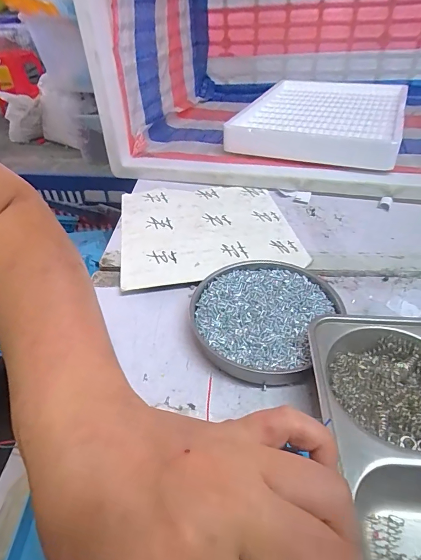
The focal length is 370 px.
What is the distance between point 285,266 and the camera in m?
0.378

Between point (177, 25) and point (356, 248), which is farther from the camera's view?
point (177, 25)

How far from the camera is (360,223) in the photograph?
0.469 metres

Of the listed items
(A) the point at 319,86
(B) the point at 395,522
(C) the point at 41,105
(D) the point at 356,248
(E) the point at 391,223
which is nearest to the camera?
(B) the point at 395,522

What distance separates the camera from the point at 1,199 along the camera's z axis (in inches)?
10.60

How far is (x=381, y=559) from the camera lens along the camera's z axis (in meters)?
0.210

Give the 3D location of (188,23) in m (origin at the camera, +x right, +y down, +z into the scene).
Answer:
(-0.043, -0.512, 0.738)

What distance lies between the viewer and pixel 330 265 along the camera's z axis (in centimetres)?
40.5

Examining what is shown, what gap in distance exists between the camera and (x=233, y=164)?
1.823 feet

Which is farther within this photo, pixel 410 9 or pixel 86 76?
pixel 86 76

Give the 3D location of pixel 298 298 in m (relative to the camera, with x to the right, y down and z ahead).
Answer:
(0.084, 0.018, 0.352)

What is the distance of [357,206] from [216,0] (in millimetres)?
564

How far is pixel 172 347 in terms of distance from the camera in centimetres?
33.4

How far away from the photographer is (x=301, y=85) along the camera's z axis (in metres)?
0.762

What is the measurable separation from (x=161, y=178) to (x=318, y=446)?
0.489m

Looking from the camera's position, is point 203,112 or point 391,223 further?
point 203,112

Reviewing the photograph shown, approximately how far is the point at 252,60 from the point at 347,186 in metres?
0.434

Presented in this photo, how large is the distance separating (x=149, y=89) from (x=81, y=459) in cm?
61.6

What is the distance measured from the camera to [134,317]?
363 mm

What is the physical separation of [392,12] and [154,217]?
0.618 meters

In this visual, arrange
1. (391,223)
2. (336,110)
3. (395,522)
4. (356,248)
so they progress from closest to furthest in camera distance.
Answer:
(395,522) < (356,248) < (391,223) < (336,110)

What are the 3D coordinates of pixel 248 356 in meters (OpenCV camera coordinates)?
(0.032, 0.064, 0.309)

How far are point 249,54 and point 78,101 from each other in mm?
1712
